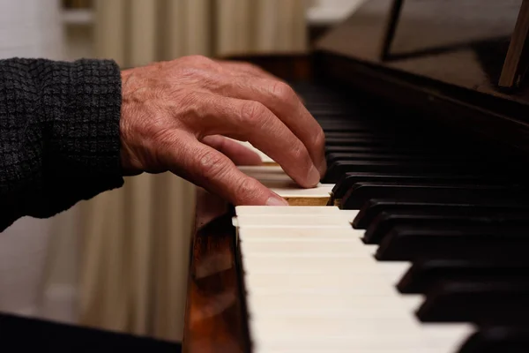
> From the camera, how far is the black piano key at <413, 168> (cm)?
40.8 cm
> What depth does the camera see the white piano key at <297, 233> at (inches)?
13.4 in
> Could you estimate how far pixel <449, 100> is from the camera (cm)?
43.5 cm
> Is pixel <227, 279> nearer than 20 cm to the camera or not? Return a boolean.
false
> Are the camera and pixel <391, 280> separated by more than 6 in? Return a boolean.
true
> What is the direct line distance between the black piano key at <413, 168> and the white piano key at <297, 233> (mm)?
94 mm
